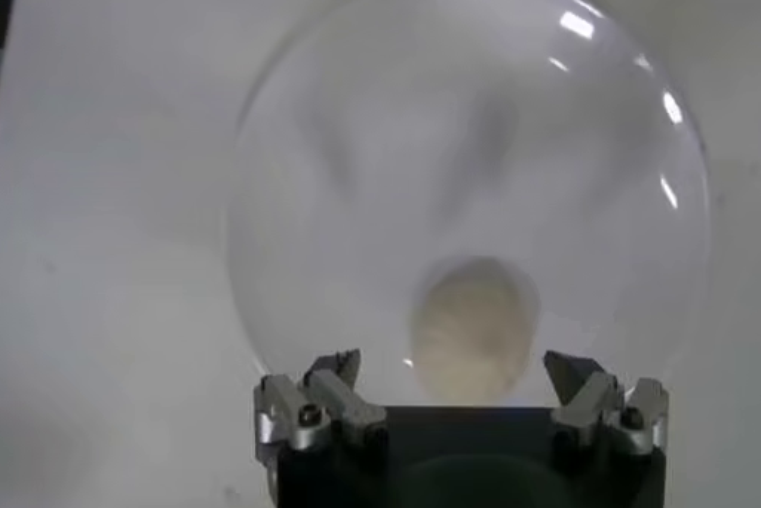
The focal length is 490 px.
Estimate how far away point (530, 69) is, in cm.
30.3
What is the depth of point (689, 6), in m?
0.330
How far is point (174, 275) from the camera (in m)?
0.302
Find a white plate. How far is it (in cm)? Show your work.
Pixel: (466, 127)
Endpoints: (238, 187), (705, 187)
Size in pixels = 705 - 238 = 467 px
Real size ≈ 30.3 cm
Distance from the camera = focal length · real size / size in pixels = 490 · 30.3 / 467 = 31.8 cm
